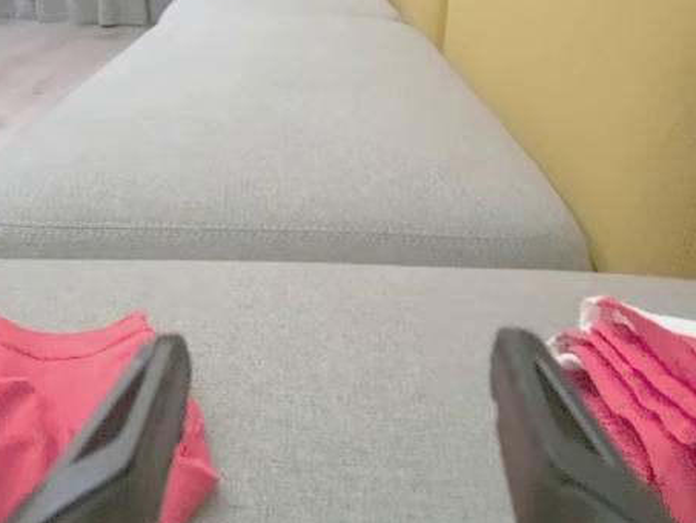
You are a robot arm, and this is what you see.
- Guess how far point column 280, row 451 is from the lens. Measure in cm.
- It's 28 cm away.
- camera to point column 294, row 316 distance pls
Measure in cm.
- It's about 38 cm away.
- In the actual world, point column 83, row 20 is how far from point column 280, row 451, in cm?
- Approximately 372 cm.
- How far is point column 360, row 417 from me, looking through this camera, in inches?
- Roughly 12 in.
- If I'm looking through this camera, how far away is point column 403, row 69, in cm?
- I'd estimate 102 cm.
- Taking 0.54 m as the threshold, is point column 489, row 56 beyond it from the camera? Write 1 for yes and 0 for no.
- 1
